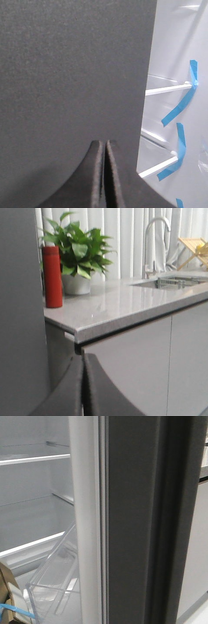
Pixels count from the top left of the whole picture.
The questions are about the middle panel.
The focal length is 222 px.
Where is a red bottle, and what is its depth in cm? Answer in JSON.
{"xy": [51, 276], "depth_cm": 89.3}
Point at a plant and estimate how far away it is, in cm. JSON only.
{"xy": [78, 251], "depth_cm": 104.4}
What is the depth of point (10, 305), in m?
0.545
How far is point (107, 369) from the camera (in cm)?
77.9
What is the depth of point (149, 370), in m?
0.960
